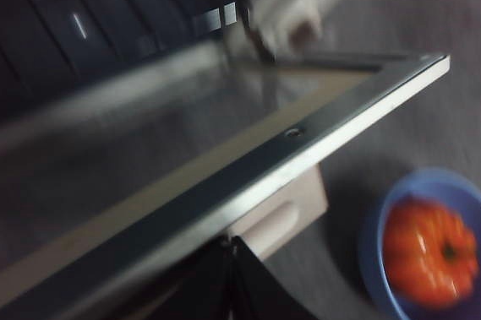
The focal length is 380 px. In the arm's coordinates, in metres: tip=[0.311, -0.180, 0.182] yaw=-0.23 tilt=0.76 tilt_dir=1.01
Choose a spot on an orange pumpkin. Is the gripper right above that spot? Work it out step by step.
Orange pumpkin: pixel (429, 244)
Where the gripper would land: (166, 274)
Offset right in the image ≈ 0.185 m
Offset up in the image ≈ 0.021 m
Image right, in the arm's axes = (cos(yaw), sin(yaw)) = (cos(-0.23), sin(-0.23)) = (0.974, -0.228)
Image up, in the arm's axes = (-sin(yaw), cos(yaw)) = (0.228, 0.974)
Move = offset right * image right + offset up * image up = 0.185 * (0.974, -0.228) + 0.021 * (0.228, 0.974) = (0.185, -0.022) m
New position = tip + move = (0.311, -0.180) + (0.185, -0.022) = (0.496, -0.202) m
Length of the move = sqrt(0.185^2 + (-0.022)^2) = 0.186 m
Lined up (within 0.02 m)? 0.186 >= 0.02, so no
